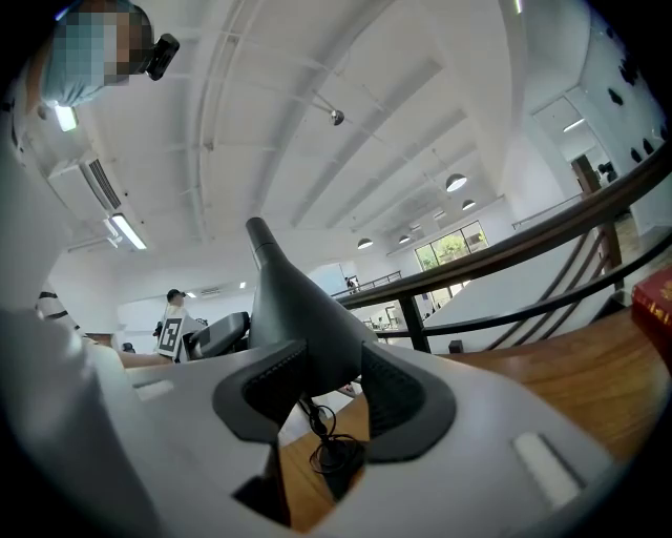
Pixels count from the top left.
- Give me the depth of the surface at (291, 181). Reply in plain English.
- Looks like 3.8 meters.
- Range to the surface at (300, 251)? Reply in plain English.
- 5.8 meters, roughly.
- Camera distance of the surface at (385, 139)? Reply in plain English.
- Somewhere near 3.1 meters.
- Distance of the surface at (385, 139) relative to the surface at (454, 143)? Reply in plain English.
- Estimated: 2.2 meters.
